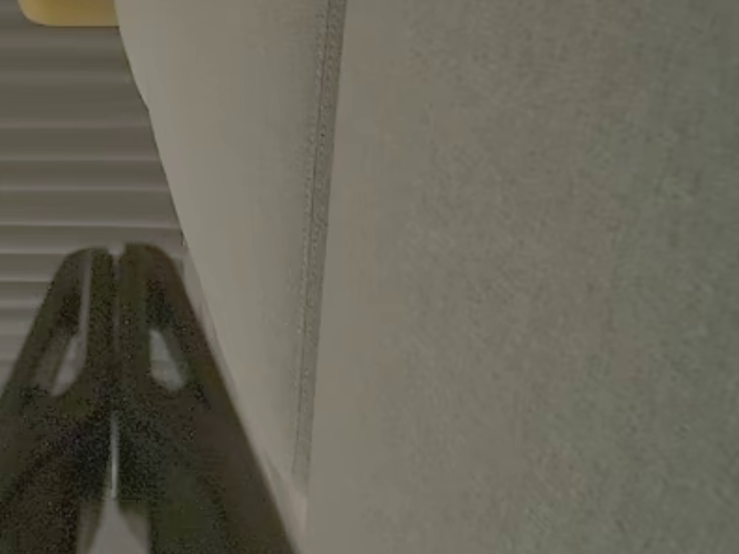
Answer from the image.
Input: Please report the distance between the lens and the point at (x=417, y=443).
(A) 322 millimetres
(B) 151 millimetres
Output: (A)
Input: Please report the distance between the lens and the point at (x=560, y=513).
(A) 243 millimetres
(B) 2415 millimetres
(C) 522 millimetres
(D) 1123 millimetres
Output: (A)
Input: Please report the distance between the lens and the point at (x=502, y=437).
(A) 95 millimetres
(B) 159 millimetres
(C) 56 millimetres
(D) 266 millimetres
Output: (D)
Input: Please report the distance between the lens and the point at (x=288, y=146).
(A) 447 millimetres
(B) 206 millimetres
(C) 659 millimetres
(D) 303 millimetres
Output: (C)
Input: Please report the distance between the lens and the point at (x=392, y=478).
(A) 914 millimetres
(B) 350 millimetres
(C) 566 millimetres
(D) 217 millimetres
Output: (B)
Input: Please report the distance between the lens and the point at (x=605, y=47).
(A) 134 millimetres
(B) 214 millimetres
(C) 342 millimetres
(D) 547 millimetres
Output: (B)
